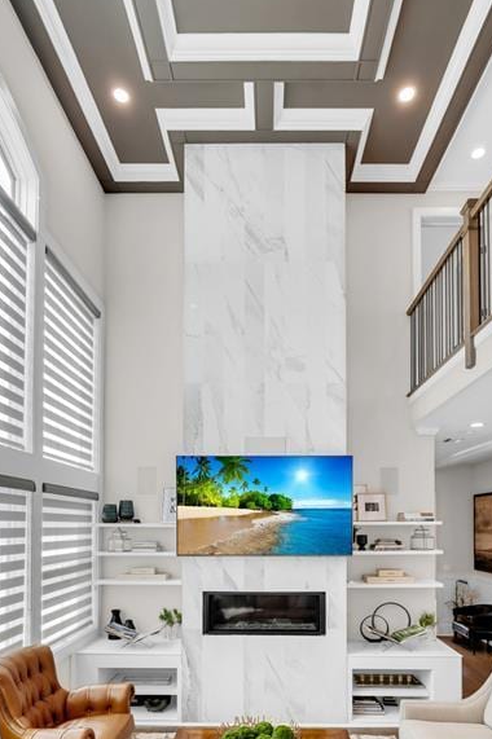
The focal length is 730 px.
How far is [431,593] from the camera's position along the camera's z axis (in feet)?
19.5

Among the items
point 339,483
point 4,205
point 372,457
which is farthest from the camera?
point 372,457

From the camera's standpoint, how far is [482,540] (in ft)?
33.1

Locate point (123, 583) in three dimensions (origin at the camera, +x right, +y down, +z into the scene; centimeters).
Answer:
(-97, 170, 570)

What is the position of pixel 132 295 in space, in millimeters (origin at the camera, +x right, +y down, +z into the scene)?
(-1000, -647, 6510)

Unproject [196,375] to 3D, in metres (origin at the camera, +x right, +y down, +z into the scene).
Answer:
(-0.39, 0.05, 5.65)

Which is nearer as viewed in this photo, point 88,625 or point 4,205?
point 4,205

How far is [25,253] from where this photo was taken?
4.51 meters

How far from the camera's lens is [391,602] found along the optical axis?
5.95 metres

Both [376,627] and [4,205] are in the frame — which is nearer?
[4,205]

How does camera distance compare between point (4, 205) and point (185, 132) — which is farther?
point (185, 132)

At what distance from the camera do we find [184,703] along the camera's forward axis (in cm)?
522

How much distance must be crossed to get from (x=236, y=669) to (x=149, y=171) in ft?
13.5

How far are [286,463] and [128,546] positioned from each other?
1.59 meters

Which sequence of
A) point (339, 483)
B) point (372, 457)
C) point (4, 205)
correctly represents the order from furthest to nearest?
1. point (372, 457)
2. point (339, 483)
3. point (4, 205)

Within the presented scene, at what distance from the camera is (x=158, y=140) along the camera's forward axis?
587 centimetres

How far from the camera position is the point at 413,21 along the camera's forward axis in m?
4.48

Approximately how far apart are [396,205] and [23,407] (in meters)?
3.90

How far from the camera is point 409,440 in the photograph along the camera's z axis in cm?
630

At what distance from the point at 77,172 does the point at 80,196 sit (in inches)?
7.2

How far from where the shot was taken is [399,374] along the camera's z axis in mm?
6445

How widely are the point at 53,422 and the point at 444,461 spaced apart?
6388 mm

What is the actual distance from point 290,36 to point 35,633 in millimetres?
3998
